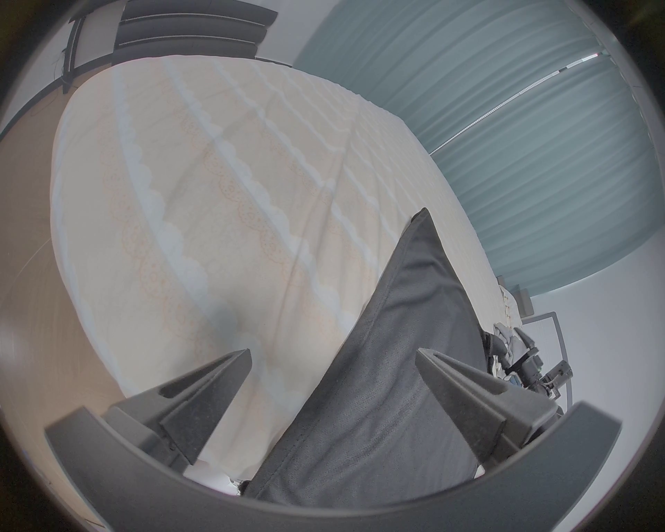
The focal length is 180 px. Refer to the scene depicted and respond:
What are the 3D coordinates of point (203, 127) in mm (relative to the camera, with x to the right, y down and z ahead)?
(-120, -129, 119)

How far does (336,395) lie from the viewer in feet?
0.38

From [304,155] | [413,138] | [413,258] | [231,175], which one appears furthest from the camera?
[413,138]

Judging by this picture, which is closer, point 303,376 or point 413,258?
point 303,376

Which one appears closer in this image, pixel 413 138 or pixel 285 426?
pixel 285 426

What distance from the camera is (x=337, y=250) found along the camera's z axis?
6.60 inches

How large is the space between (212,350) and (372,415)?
0.442ft

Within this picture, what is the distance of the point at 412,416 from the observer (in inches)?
5.73

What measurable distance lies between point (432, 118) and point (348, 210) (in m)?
1.50

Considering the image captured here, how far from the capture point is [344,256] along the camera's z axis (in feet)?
0.56

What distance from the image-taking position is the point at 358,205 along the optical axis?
214 millimetres

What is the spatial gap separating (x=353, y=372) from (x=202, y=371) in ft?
0.36

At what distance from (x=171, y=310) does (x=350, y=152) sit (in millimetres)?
298

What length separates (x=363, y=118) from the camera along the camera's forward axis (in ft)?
1.31

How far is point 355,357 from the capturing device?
136mm

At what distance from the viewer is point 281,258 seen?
13.0 centimetres

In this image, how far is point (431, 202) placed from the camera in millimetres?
447

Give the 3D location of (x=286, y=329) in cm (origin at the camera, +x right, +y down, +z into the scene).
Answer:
(-3.0, 4.3, 11.5)

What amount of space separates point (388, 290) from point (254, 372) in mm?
149

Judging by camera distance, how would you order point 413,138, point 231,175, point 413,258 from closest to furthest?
1. point 231,175
2. point 413,258
3. point 413,138

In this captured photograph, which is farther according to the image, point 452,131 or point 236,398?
point 452,131

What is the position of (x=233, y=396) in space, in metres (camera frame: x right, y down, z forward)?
(-0.049, 0.065, 0.070)

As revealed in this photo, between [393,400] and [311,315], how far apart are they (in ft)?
0.39
